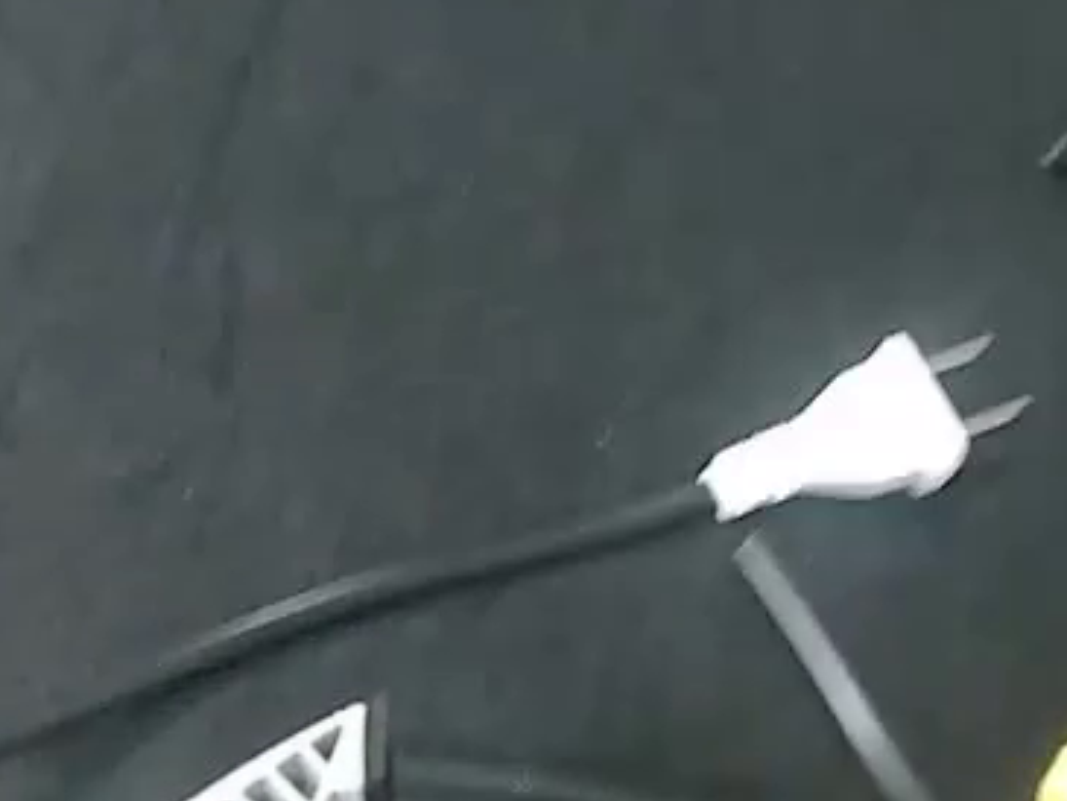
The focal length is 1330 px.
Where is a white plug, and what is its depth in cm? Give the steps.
Position in the image: (884, 434)
Edge pixels: (826, 386), (897, 490)
Size in the image = sqrt((897 - 826)**2 + (490 - 386)**2) = 126 px
Physical size ~ 2.2 cm
Distance = focal length * physical size / size in the image = 1330 * 2.2 / 126 = 23.2 cm
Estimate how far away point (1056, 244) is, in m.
0.250
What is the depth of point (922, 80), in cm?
26.2
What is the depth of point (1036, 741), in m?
0.211
